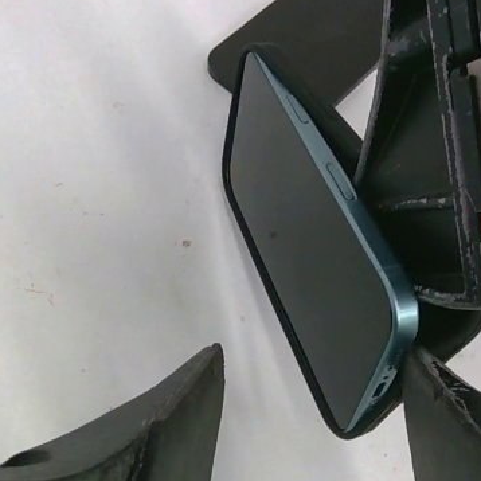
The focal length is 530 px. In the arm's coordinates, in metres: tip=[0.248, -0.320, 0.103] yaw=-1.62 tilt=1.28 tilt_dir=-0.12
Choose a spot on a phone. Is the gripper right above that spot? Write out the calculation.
Phone: at (308, 249)
Where the gripper would land: (273, 402)
Gap right in the picture ≈ 0.001 m
Gap up in the picture ≈ 0.037 m
Picture right, in the arm's axes = (cos(yaw), sin(yaw)) = (cos(-1.62), sin(-1.62)) = (-0.049, -0.999)
Picture up, in the arm's axes = (-sin(yaw), cos(yaw)) = (0.999, -0.049)
Move = gap right × picture right + gap up × picture up = 0.001 × (-0.049, -0.999) + 0.037 × (0.999, -0.049) = (0.037, -0.003) m
New position = tip + move = (0.248, -0.320) + (0.037, -0.003) = (0.285, -0.323) m
Distance to move = √(0.037² + (-0.003)²) = 0.037 m
Lined up (within 0.02 m)? 0.037 ≥ 0.02, so no
